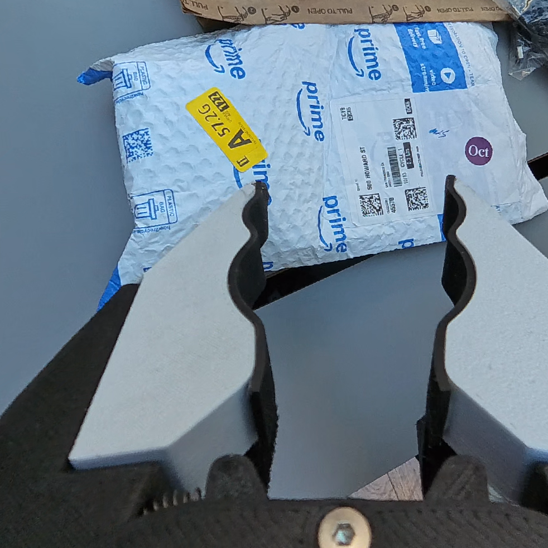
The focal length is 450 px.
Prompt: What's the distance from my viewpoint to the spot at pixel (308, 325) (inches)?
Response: Approximately 14.3 inches.

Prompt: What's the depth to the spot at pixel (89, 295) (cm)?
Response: 36.7 centimetres.

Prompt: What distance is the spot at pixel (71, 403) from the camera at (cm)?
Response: Depth: 7.9 centimetres.

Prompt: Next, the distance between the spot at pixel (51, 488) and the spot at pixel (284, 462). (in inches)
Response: It comes to 12.4 inches.

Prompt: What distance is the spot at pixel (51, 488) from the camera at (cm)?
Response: Maybe 6.9 centimetres.

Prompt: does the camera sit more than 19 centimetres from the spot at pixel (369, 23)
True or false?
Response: True

